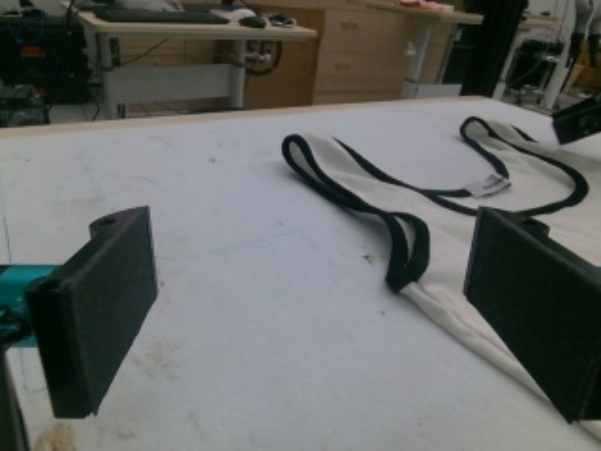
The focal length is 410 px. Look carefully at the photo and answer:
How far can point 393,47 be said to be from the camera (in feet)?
8.623

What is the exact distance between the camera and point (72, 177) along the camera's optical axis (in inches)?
10.43

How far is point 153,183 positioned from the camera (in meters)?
0.274

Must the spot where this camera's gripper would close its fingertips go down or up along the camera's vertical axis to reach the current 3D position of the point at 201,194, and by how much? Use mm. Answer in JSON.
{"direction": "up", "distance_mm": 28}

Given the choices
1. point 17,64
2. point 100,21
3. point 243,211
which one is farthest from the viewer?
point 17,64

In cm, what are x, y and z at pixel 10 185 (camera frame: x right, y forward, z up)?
(-18.4, 24.6, 2.6)

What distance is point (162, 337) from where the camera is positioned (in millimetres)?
162

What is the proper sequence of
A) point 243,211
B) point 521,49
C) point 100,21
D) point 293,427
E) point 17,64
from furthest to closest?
point 521,49 > point 17,64 > point 100,21 > point 243,211 > point 293,427

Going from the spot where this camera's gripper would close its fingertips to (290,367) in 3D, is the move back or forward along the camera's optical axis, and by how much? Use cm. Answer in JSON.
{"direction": "forward", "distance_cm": 4.6}

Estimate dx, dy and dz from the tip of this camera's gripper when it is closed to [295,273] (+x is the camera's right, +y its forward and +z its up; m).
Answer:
(-0.005, 0.097, -0.017)

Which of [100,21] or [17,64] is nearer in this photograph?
[100,21]

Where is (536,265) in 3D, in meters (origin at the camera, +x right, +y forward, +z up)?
(0.046, 0.083, -0.008)

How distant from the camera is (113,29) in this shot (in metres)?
1.359

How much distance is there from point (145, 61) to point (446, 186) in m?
1.834

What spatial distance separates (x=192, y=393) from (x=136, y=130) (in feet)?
0.909

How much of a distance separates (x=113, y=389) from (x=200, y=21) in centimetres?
158.7

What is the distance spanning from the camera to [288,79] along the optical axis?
7.931ft

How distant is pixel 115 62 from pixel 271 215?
64.51 inches

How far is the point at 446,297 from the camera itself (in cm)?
20.8

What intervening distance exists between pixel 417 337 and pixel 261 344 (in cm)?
7.0

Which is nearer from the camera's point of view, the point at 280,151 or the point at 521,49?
the point at 280,151

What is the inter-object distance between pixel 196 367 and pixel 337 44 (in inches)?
101.48

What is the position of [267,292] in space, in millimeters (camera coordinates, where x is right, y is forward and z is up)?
(-16, 196, -32)

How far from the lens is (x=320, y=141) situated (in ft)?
1.071

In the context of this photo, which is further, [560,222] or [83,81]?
[83,81]

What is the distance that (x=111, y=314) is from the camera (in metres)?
0.079

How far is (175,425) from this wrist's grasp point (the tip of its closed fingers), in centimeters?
7.5
